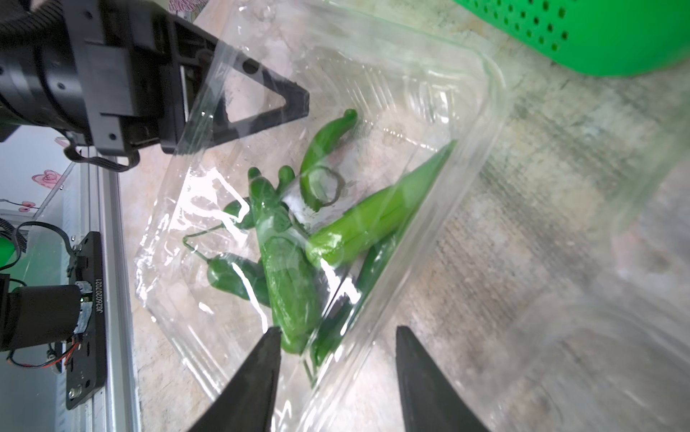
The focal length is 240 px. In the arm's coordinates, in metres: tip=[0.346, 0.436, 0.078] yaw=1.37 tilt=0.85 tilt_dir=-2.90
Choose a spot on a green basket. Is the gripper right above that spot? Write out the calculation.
Green basket: pixel (607, 38)
Where the gripper would land: (382, 322)
Offset right in the image ≈ 0.113 m
Offset up in the image ≈ 0.114 m
Image right, in the arm's axes = (cos(yaw), sin(yaw)) = (cos(1.37), sin(1.37)) = (0.199, 0.980)
Image up, in the arm's axes = (-sin(yaw), cos(yaw)) = (-0.980, 0.199)
Move = offset right × image right + offset up × image up = 0.113 × (0.199, 0.980) + 0.114 × (-0.980, 0.199) = (-0.089, 0.133) m
New position = tip + move = (0.346, 0.436) + (-0.089, 0.133) = (0.257, 0.569) m
Length of the move = √((-0.089)² + 0.133²) = 0.160 m
Lined up (within 0.02 m)? 0.160 ≥ 0.02, so no
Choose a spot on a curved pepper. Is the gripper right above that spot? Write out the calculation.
Curved pepper: pixel (324, 141)
Where the gripper would land: (382, 322)
Offset right in the image ≈ -0.028 m
Offset up in the image ≈ 0.110 m
Image right, in the arm's axes = (cos(yaw), sin(yaw)) = (cos(1.37), sin(1.37)) = (0.199, 0.980)
Image up, in the arm's axes = (-sin(yaw), cos(yaw)) = (-0.980, 0.199)
Move = offset right × image right + offset up × image up = -0.028 × (0.199, 0.980) + 0.110 × (-0.980, 0.199) = (-0.113, -0.006) m
New position = tip + move = (0.346, 0.436) + (-0.113, -0.006) = (0.233, 0.430) m
Length of the move = √((-0.113)² + (-0.006)²) = 0.113 m
Lined up (within 0.02 m)? 0.113 ≥ 0.02, so no
